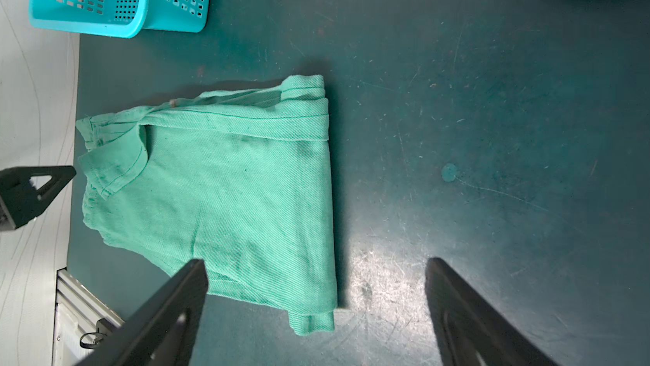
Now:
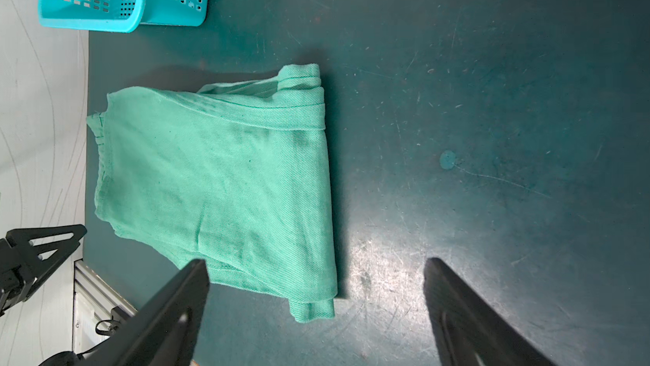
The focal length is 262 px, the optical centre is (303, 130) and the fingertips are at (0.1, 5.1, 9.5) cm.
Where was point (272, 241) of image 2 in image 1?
[271, 252]
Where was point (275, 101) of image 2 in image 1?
[280, 112]
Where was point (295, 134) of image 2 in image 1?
[299, 144]
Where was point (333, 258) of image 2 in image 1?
[334, 269]
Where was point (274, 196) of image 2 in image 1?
[275, 207]
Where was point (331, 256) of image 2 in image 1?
[332, 267]
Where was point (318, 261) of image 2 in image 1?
[319, 273]
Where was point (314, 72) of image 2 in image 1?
[319, 83]
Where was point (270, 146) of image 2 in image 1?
[271, 156]
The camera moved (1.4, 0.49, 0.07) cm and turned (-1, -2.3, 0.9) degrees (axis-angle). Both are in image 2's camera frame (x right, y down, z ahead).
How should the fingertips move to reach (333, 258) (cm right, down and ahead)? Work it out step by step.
Same point in image 1: (334, 269)
Lens distortion: small
With the camera's turn undone = (334, 269) rotated by (1, 2.3, -0.9) degrees = (347, 263)
Shift in x = 347 - 333 = 14 px
Pixels from centre = 347 - 303 = 44 px
Depth = (focal length * move right - pixels from centre * move ahead) / shift = (262 * 1.4 - 44 * 0.07) / 14 = (366.8 - 3.08) / 14 = 363.72 / 14 = 26.0 cm
Right of the camera ≈ 3.0 cm
Down from the camera ≈ 11.8 cm
From the fingertips = (right, down, depth) - fingertips = (3.0, 11.8, 26.0) - (0.1, 5.1, 9.5) = (2.9, 6.7, 16.5) cm
Is that point where the fingertips would close? no
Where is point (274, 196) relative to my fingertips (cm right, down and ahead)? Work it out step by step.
Same point in image 1: (275, 207)
Lens distortion: small
With the camera's turn undone = (275, 207) rotated by (1, 2.3, -0.9) degrees = (287, 202)
Shift in x = 287 - 274 = 13 px
Pixels from centre = 287 - 303 = -16 px
Depth = (focal length * move right - pixels from centre * move ahead) / shift = (262 * 1.4 - (-16) * 0.07) / 13 = (366.8 - (-1.12)) / 13 = 367.92 / 13 = 28.3 cm
Right of the camera ≈ -3.1 cm
Down from the camera ≈ 6.7 cm
From the fingertips = (right, down, depth) - fingertips = (-3.1, 6.7, 28.3) - (0.1, 5.1, 9.5) = (-3.2, 1.6, 18.8) cm
Is that point where the fingertips would close? no
